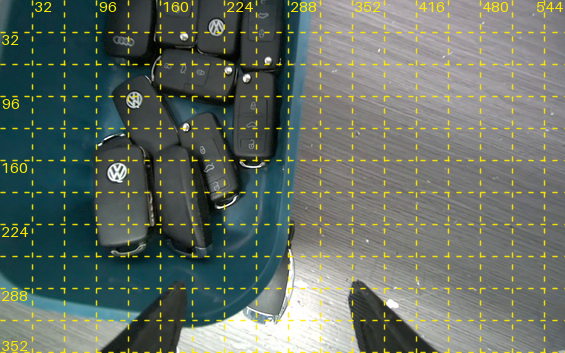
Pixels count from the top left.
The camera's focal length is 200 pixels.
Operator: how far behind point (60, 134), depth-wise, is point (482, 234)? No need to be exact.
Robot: Around 29 mm deeper.
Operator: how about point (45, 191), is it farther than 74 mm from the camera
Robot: Yes
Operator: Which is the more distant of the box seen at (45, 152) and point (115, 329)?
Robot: Point (115, 329) is further away.
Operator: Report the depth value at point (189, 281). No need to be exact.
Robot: Maybe 118 mm.
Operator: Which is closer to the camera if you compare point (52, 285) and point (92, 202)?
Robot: Point (52, 285) is closest.
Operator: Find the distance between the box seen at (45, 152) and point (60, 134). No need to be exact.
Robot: About 14 mm, straight-line.
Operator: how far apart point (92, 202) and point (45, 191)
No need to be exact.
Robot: It comes to 26 mm.
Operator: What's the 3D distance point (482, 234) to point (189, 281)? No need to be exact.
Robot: Looks like 218 mm.
